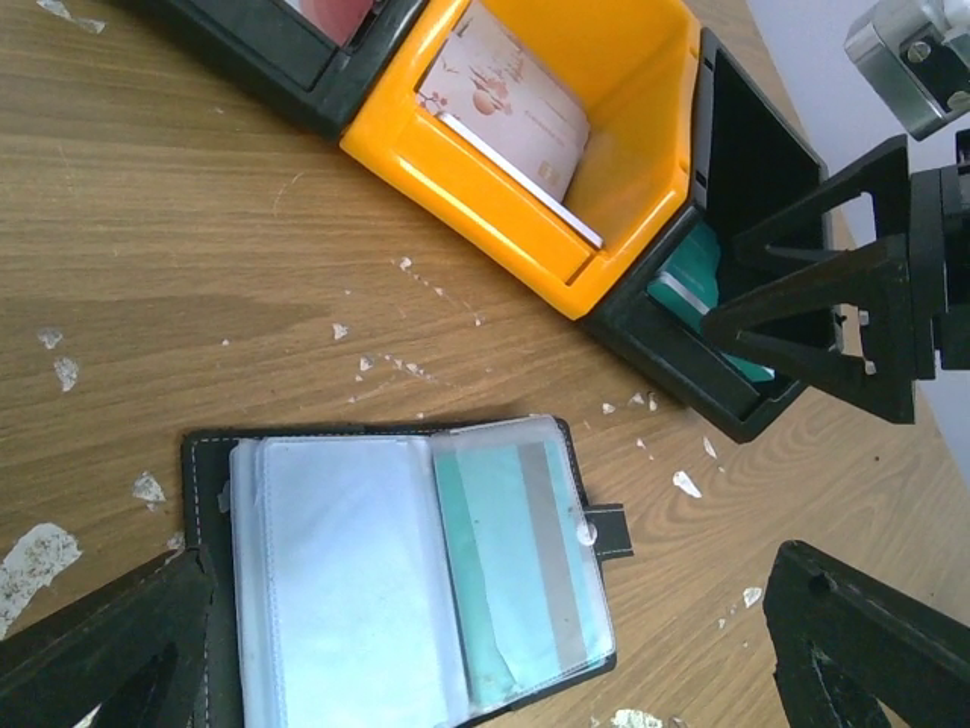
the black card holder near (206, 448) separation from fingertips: 116 millimetres
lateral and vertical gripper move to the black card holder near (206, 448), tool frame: 83 millimetres to the left and 25 millimetres down
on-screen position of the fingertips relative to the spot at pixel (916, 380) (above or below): below
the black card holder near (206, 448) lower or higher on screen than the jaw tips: higher
